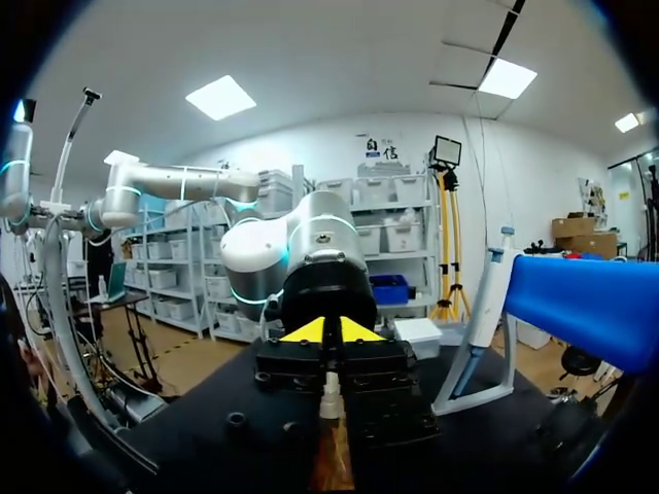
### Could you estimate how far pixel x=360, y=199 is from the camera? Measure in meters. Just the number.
1.839

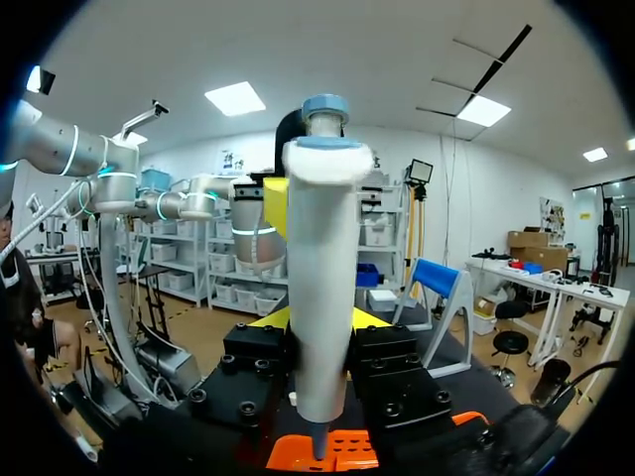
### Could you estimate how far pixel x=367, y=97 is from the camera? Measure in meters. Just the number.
2.011

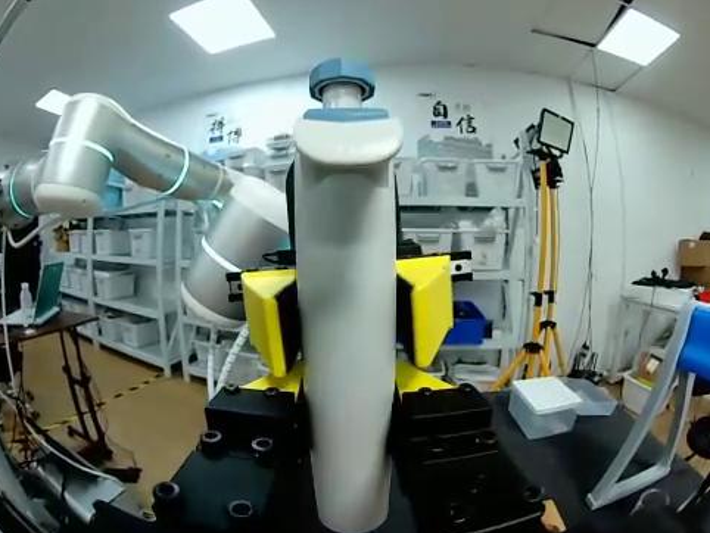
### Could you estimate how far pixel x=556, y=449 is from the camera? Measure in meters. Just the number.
0.366

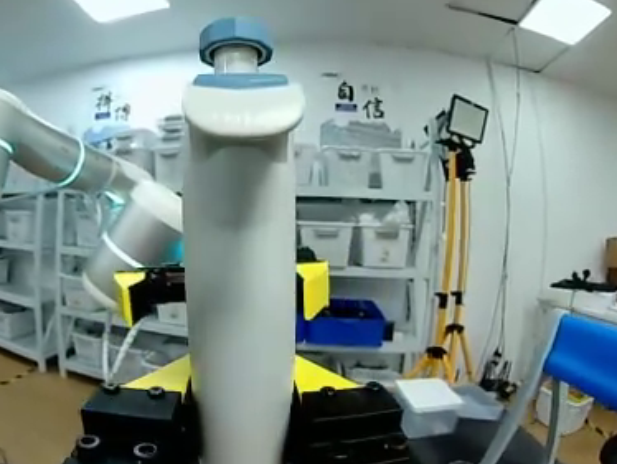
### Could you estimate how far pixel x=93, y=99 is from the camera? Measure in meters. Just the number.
2.439

